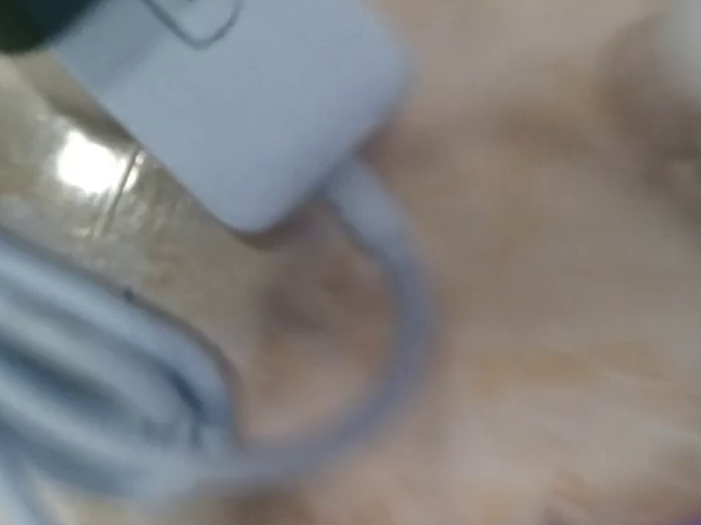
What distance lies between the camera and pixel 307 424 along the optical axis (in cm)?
15.7

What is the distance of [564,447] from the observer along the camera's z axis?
168 mm

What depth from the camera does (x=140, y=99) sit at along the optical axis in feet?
0.40

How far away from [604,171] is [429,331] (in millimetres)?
55

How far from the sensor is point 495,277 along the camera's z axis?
0.16 m

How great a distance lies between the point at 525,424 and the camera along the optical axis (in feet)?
0.55

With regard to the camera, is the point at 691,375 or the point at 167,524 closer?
the point at 167,524

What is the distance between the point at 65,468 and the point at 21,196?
0.05 metres

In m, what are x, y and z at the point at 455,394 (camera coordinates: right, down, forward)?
(0.023, 0.029, 0.163)

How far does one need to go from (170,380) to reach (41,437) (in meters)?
0.03

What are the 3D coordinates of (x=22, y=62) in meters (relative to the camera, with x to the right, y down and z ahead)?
(-0.066, -0.040, 0.142)

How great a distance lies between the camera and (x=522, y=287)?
0.538 ft

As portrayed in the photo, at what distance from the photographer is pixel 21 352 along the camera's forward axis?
122 millimetres

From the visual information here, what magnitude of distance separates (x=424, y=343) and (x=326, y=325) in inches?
0.86

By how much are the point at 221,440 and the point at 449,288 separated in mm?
59

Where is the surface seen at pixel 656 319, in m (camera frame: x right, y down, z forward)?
(0.073, 0.014, 0.171)

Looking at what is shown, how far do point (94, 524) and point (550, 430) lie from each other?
0.339 ft

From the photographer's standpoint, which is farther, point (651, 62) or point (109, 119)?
point (651, 62)

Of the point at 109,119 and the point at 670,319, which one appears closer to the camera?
the point at 109,119

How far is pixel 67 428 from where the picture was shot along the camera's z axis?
0.12 metres

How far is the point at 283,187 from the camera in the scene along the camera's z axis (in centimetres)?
12.6
